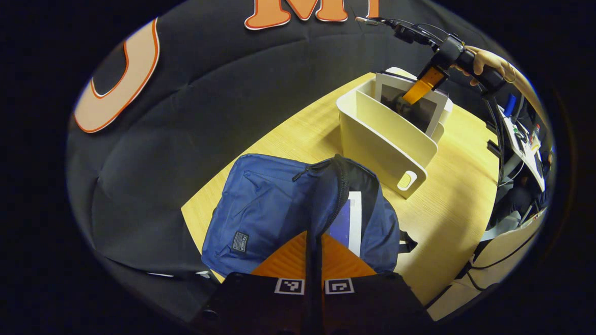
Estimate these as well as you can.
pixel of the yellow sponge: No yellow sponge in this image.
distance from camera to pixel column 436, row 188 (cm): 32.2
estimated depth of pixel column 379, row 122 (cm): 34.6
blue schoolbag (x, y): column 268, row 212
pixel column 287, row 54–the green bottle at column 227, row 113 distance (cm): Can't see any green bottle.
